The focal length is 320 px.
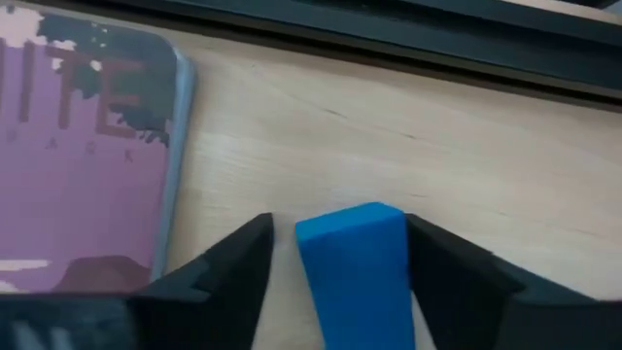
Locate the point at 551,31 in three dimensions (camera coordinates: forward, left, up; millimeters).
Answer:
(84, -65, 38)

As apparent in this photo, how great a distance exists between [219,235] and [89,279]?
0.111 ft

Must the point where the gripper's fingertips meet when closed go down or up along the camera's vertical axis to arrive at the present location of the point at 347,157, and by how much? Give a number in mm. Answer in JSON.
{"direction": "up", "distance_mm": 23}

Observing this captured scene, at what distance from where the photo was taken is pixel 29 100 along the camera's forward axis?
7.7 centimetres

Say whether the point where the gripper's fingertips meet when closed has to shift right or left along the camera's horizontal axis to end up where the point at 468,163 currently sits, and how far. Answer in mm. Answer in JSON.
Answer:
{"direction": "right", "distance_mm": 40}

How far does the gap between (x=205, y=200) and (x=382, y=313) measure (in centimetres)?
5.9

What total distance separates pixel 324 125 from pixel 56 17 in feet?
0.238

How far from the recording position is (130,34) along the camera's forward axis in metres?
0.080

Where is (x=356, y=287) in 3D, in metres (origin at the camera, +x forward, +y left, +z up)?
(0.085, -0.013, -0.031)

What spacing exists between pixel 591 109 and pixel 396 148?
71 millimetres

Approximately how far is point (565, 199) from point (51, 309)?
13.4 centimetres

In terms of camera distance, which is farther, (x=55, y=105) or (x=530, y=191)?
(x=530, y=191)

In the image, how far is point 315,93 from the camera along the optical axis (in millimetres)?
91

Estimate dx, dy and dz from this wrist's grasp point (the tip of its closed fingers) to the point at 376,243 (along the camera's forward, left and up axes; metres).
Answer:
(-0.026, -0.007, 0.000)

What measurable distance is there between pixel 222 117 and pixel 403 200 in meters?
0.059

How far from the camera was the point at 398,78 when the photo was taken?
0.311ft

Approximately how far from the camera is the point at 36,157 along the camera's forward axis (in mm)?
78

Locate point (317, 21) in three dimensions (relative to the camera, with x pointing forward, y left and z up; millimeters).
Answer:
(83, -2, 40)

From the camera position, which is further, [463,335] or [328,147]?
[328,147]

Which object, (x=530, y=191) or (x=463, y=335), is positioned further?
(x=530, y=191)

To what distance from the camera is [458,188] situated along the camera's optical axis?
3.90 inches

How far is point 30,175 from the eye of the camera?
0.078 meters

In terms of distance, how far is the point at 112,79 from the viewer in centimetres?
8.0

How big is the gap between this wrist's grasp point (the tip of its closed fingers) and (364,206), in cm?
1.9

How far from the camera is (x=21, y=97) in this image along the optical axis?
77 millimetres
